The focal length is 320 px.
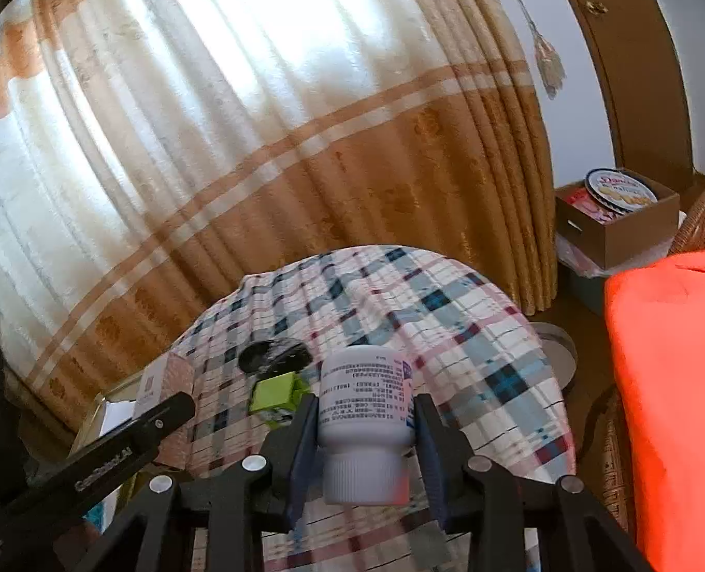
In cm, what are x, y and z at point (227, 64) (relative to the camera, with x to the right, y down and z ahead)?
(-24.9, -44.7, 48.4)

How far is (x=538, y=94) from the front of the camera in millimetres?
691

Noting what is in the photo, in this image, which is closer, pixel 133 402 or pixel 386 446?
pixel 386 446

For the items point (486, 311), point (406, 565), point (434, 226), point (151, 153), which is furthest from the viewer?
point (434, 226)

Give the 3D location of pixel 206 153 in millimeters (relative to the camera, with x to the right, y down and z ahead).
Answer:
(-285, -267, 543)

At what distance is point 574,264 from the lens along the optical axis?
28.57 inches

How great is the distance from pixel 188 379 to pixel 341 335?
153mm

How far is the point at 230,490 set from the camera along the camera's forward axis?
0.06 meters

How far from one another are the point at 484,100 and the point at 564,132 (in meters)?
0.44

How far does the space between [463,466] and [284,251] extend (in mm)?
623

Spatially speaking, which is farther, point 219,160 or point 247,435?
point 219,160

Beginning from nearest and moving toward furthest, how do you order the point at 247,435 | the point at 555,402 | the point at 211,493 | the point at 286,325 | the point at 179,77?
the point at 211,493
the point at 555,402
the point at 247,435
the point at 286,325
the point at 179,77

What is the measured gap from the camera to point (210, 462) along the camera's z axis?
242 mm

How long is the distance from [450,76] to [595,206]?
1.680 feet

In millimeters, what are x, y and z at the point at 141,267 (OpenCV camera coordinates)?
(-497, -57, 632)

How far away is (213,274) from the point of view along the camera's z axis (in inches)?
26.00

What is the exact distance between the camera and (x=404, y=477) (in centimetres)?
8.8

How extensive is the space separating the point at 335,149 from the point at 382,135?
0.11 meters

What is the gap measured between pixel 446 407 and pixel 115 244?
782 mm

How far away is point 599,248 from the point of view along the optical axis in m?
0.63

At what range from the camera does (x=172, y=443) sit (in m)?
0.15

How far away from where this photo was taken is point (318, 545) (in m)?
0.14

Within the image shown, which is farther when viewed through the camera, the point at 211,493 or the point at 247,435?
the point at 247,435
